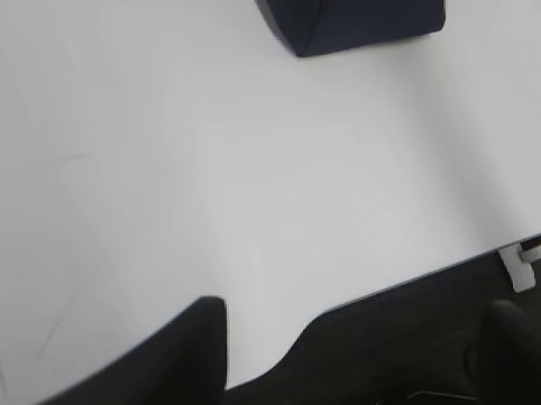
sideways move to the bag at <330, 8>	0.7 inches to the left
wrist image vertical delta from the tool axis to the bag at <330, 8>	2.7 inches up
